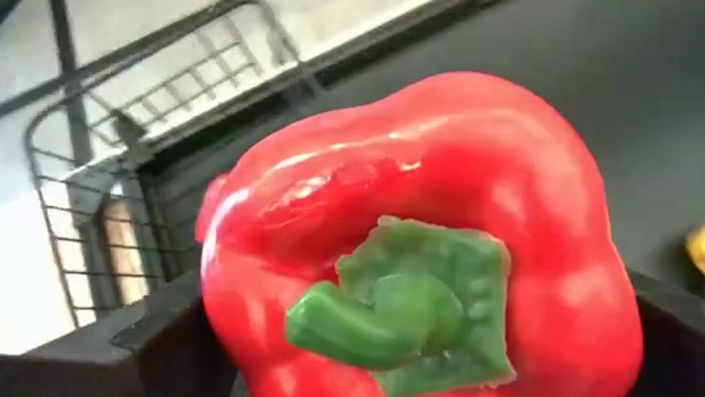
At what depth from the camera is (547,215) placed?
0.06 meters

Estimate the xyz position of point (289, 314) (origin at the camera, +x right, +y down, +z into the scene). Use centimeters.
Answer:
(-1.0, 1.7, 6.5)

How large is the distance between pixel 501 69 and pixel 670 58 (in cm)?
15.8

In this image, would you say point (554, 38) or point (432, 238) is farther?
point (554, 38)

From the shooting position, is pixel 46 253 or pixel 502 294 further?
pixel 46 253

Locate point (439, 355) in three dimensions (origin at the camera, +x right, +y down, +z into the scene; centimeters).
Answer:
(1.4, 2.5, 6.9)

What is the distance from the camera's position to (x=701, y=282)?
33.1 cm

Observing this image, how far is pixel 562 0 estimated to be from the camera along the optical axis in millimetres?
438

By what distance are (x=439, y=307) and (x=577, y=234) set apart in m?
0.02

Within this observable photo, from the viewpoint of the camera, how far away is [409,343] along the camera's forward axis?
0.06 m

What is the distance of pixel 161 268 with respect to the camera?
1.352 feet

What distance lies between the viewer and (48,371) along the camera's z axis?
4.6 cm

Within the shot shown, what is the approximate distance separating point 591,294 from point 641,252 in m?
0.35

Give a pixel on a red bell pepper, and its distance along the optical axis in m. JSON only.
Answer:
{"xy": [443, 198], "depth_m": 0.069}

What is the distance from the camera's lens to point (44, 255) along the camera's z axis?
0.45 metres

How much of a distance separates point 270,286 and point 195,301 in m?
0.01

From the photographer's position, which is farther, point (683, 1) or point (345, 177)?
point (683, 1)

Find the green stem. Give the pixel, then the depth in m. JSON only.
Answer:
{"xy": [397, 304], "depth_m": 0.066}

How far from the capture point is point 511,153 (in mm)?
66
